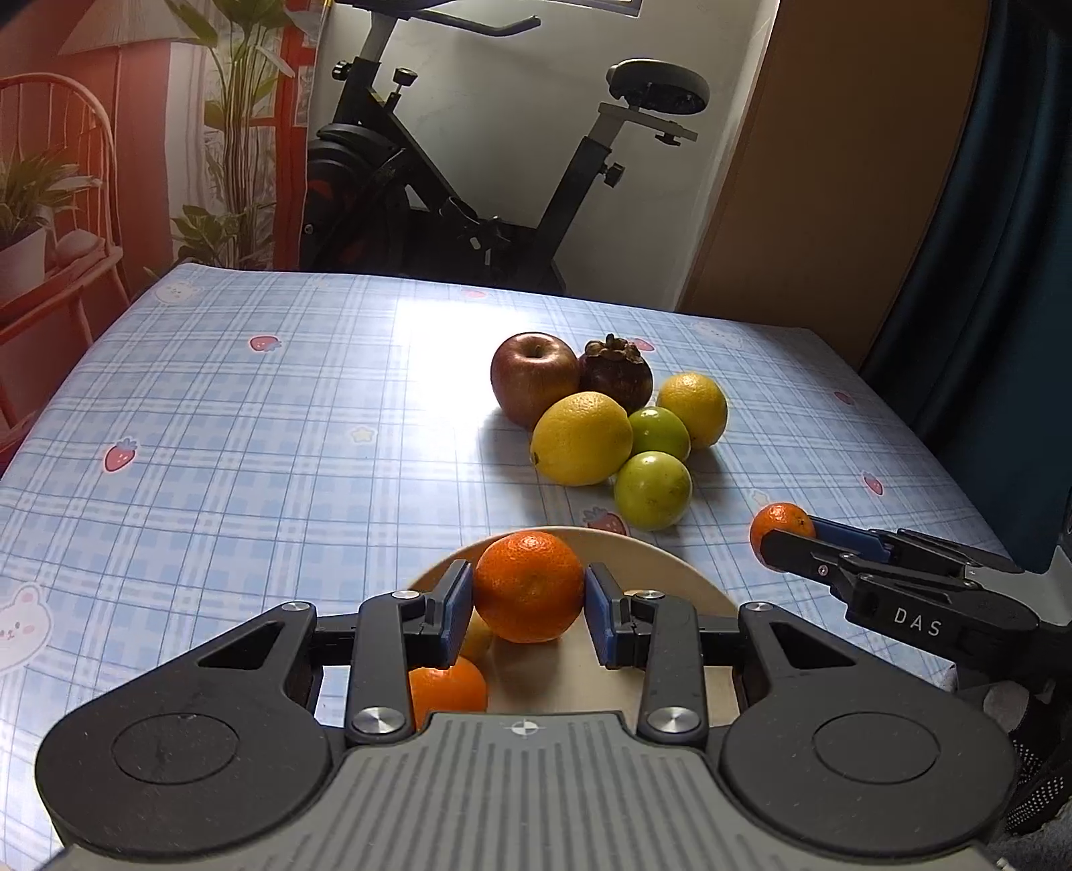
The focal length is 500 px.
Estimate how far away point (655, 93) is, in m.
0.728
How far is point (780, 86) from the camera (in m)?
0.467
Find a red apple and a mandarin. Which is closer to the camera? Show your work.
Red apple: at (534, 367), depth ≈ 31.7 cm
Mandarin: at (526, 579), depth ≈ 13.9 cm
Depths: 13.9 < 31.7
Answer: mandarin
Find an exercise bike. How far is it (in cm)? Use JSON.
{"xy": [362, 225], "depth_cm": 108.7}
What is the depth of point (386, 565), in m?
0.249
